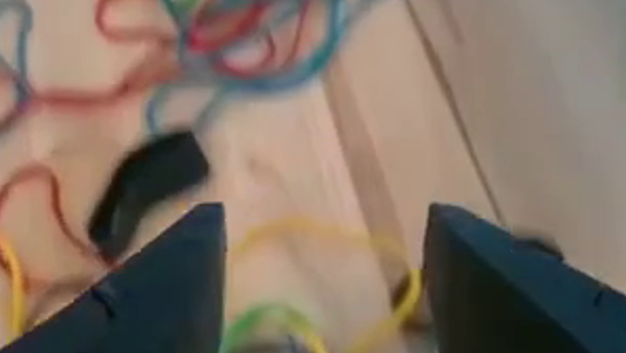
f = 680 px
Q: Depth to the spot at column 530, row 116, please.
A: about 0.254 m
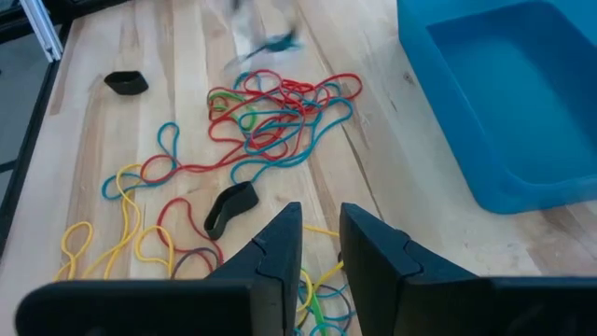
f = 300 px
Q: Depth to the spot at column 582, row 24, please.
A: about 0.304 m
